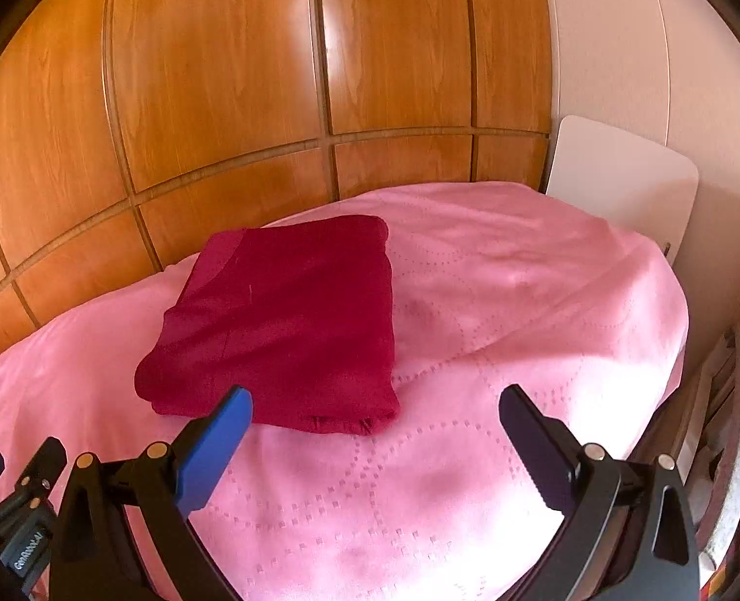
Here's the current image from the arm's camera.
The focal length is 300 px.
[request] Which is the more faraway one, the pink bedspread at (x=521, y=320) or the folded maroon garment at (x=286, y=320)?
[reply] The pink bedspread.
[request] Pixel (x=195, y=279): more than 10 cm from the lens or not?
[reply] Yes.
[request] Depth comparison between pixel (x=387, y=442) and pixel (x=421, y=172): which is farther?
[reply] Pixel (x=421, y=172).
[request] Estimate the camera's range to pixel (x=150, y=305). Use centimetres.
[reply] 34.4 cm.
